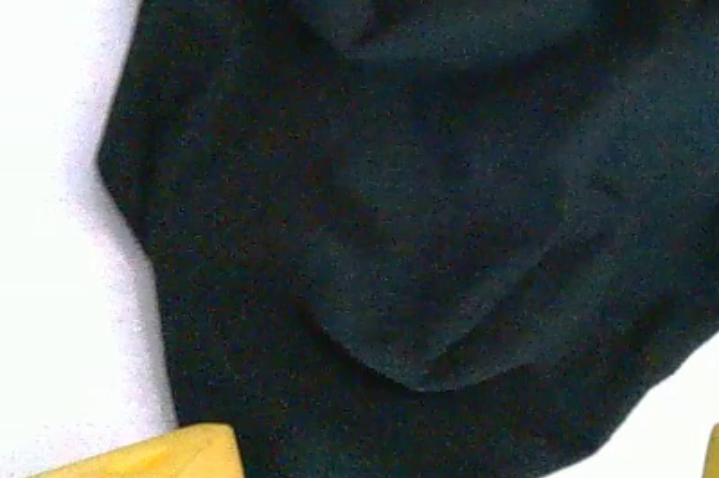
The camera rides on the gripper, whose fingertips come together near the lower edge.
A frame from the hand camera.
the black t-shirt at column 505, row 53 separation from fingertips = 12 cm
